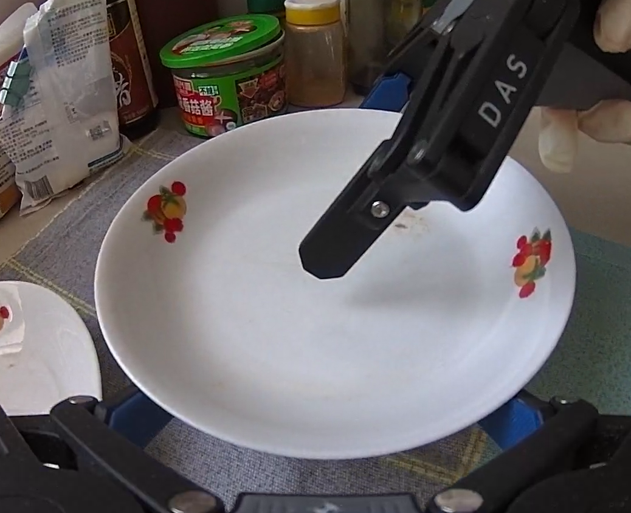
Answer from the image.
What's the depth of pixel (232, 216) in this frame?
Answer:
20.1 centimetres
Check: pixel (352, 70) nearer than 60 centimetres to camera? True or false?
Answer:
true
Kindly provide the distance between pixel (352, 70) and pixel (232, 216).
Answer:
26.4 centimetres
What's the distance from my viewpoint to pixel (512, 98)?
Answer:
9.9 centimetres
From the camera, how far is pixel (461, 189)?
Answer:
10.0 centimetres
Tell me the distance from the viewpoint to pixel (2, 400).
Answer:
19.3 centimetres
